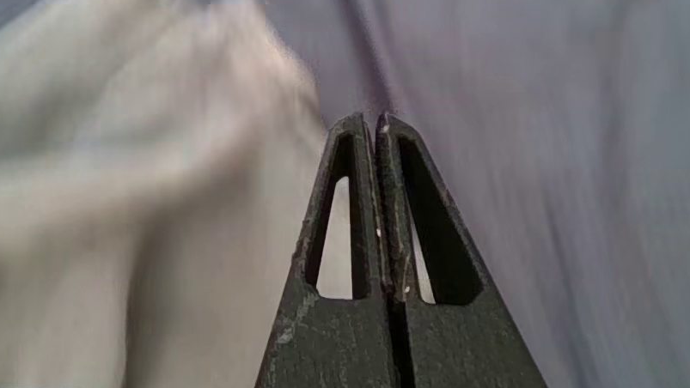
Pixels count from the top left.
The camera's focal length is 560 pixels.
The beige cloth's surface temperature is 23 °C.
**Estimate depth: the sheet at 630,98.**
From the lens, the sheet at 630,98 is about 31.4 centimeters away.

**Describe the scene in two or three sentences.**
A dark gripper with two tapered fingers, each with a cut-out opening, points up from the bottom of the view. Behind it is blurry, wrinkled fabric, cream-beige on the left and greyish purple on the right.

**Please report the distance between the lens and the point at 71,201.**
Relative to the camera, the point at 71,201 sits at a depth of 28.7 centimeters.

**I'm wondering how far point 589,282 is from the point at 71,201.**
Straight-line distance, the point at 71,201 to point 589,282: 27.4 centimeters.

**Find the distance between point 580,29 and point 525,93.**
The direct distance between point 580,29 and point 525,93 works out to 5.2 centimeters.

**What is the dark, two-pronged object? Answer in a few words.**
A robot gripper

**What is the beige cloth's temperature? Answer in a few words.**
23 °C

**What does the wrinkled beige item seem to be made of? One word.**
Fabric

